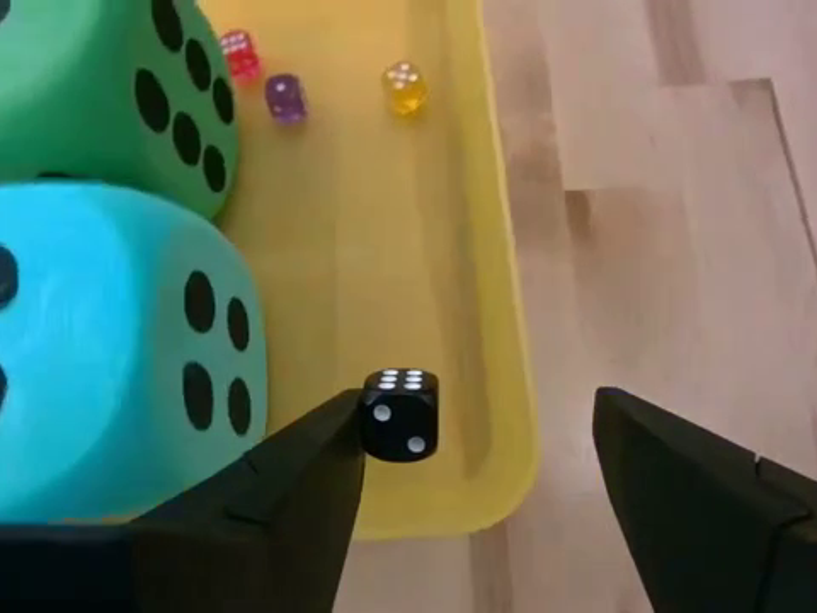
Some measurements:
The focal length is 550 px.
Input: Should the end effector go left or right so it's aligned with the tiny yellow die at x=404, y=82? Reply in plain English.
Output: Compared with the jaws, the tiny yellow die at x=404, y=82 is off to the left.
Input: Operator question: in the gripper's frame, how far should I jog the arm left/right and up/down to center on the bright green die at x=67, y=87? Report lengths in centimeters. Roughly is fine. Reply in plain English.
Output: To line the gripper up with the bright green die at x=67, y=87 in its own frame, it should move 11 centimeters left and 6 centimeters up.
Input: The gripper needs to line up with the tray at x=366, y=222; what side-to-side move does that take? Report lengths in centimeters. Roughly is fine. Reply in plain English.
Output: The left/right gap between the gripper fingers and the tray at x=366, y=222 measures 4 centimeters left.
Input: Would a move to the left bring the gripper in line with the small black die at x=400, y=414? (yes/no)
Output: yes
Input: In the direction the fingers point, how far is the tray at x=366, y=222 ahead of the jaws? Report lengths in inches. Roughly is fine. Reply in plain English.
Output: Along the gripper's pointing direction, the tray at x=366, y=222 lies ahead of the fingertips by 4 inches.
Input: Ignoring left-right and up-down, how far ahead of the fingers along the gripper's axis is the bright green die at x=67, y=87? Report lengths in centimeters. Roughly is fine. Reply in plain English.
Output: The approach-axis offset between the TCP and the bright green die at x=67, y=87 is 6 centimeters.
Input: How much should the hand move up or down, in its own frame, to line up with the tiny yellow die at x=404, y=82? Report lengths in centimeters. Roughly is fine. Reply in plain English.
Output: In gripper coordinates, the vertical correction needed to align with the tiny yellow die at x=404, y=82 is 7 centimeters up.
